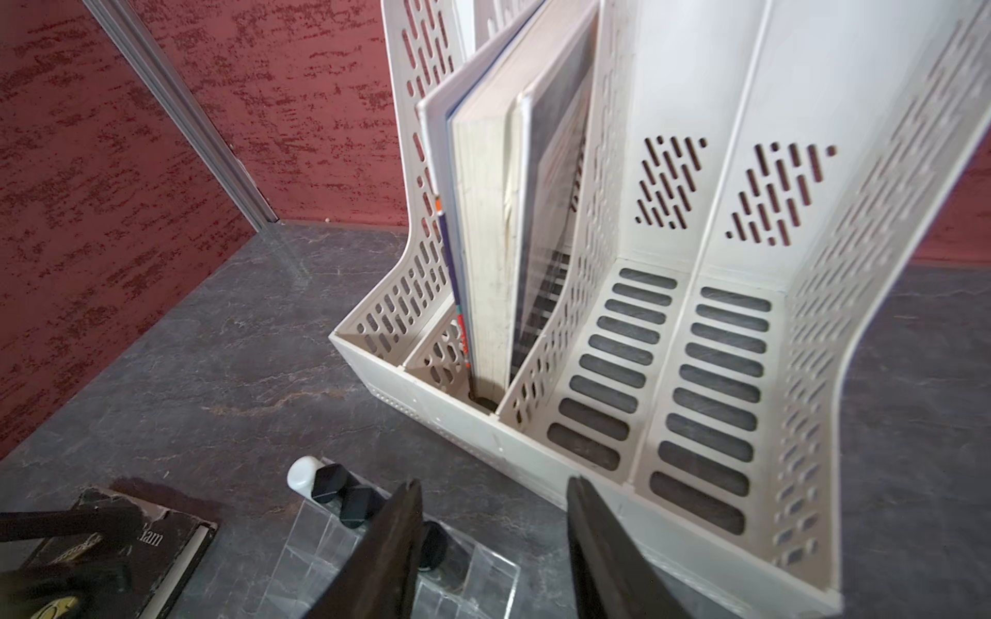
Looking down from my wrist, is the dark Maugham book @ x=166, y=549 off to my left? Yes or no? Yes
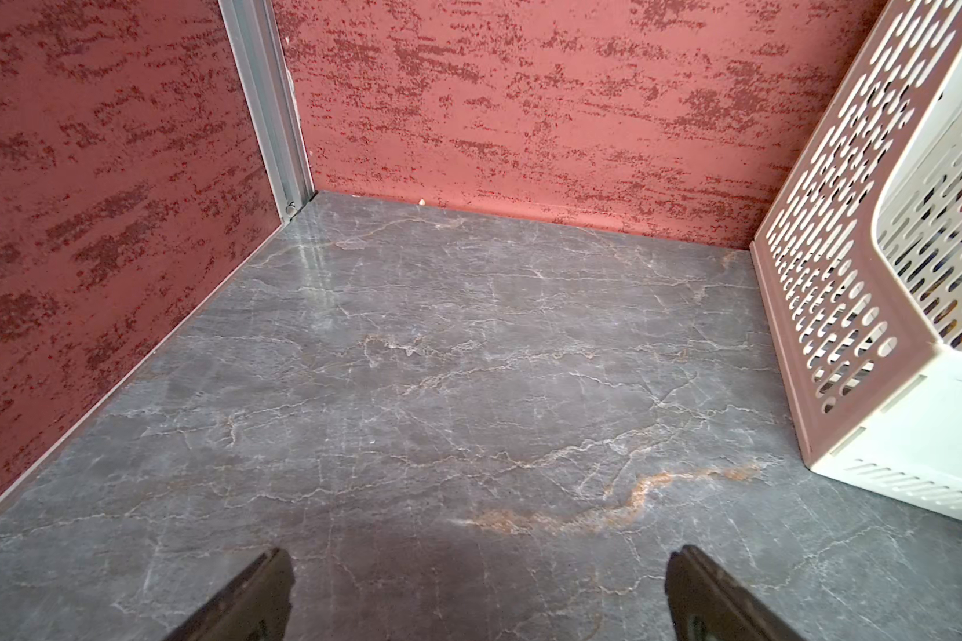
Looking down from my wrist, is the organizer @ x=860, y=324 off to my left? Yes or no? No
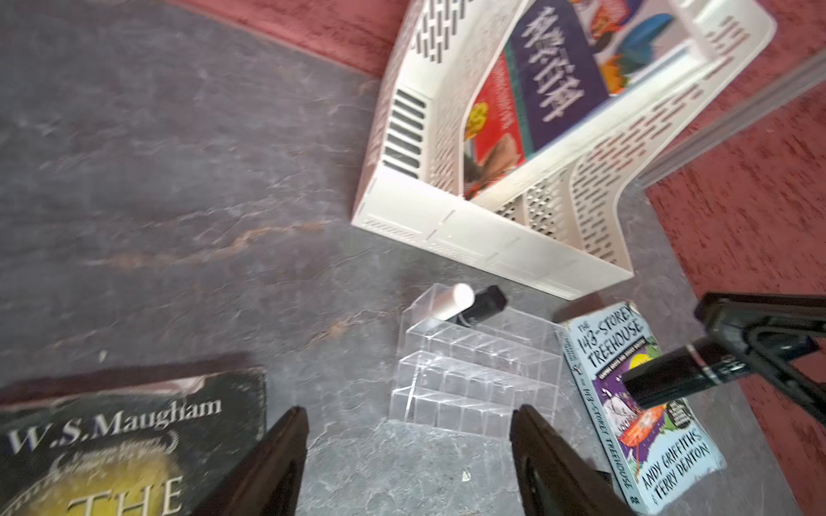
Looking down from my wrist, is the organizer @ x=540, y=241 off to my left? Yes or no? No
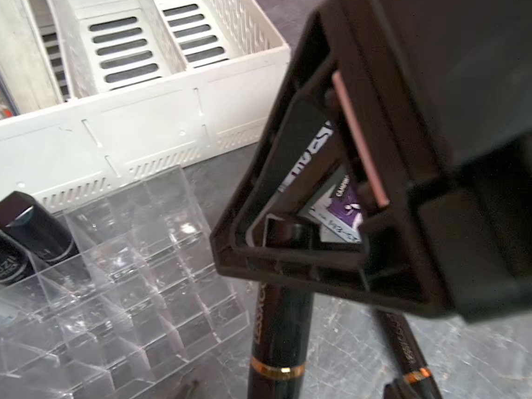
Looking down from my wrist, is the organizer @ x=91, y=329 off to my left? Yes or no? Yes
